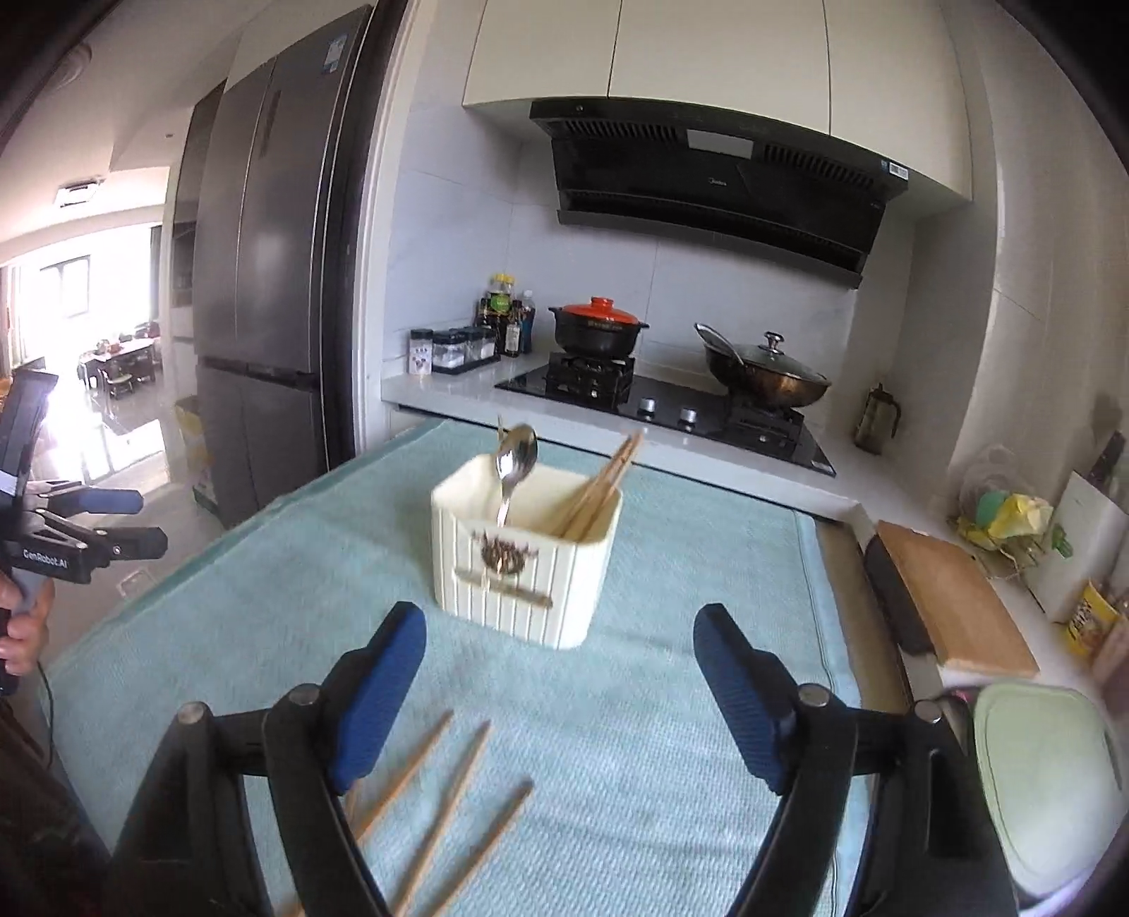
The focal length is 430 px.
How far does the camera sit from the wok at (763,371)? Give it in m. 0.800 m, roughly.
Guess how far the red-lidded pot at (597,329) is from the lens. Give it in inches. That's 37.5 in.
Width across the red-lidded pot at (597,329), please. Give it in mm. The red-lidded pot at (597,329): about 212 mm.
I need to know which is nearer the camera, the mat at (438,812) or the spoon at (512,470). Looks like the mat.
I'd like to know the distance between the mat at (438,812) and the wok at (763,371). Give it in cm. Roughly 89.3 cm in a straight line.
